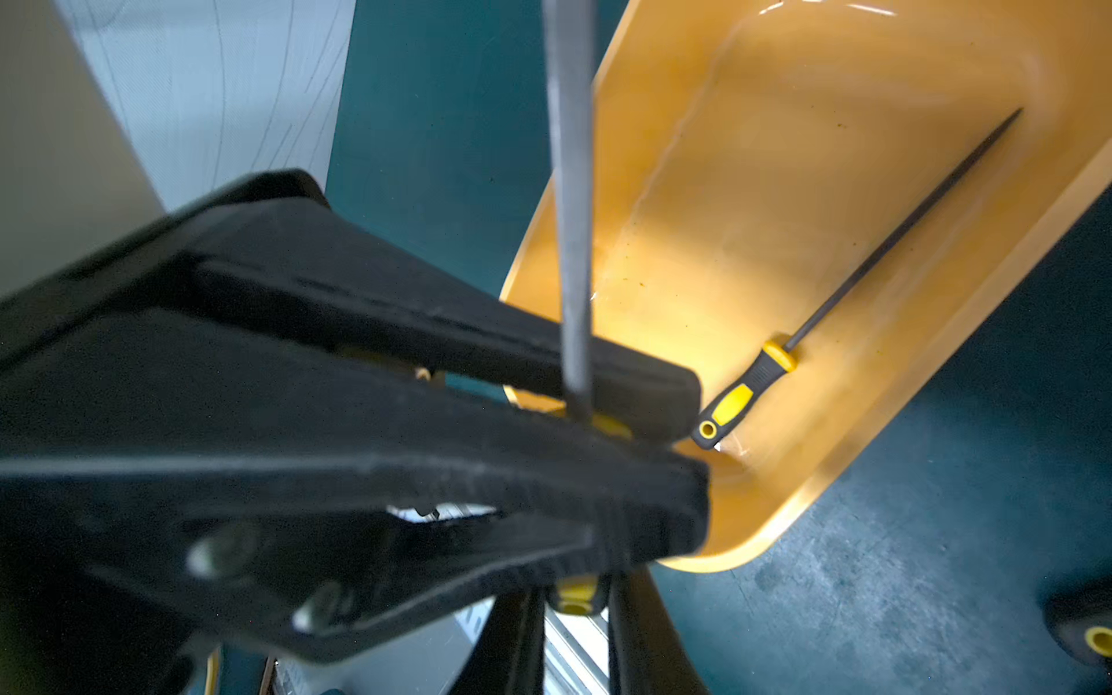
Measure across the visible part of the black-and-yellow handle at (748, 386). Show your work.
Real size ≈ 6.3 cm
Endpoints: (694, 441), (785, 350)
Apparent size = sqrt((785 - 694)^2 + (441 - 350)^2) = 129 px
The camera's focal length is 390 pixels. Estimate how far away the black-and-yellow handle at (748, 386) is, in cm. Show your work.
Depth = focal length * real size / apparent size = 390 * 6.3 / 129 = 19.0 cm
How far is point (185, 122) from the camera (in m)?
0.42
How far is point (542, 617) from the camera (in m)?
0.07
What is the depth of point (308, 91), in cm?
46.5
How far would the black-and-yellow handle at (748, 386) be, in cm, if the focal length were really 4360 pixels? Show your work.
Depth = focal length * real size / apparent size = 4360 * 6.3 / 129 = 212.9 cm
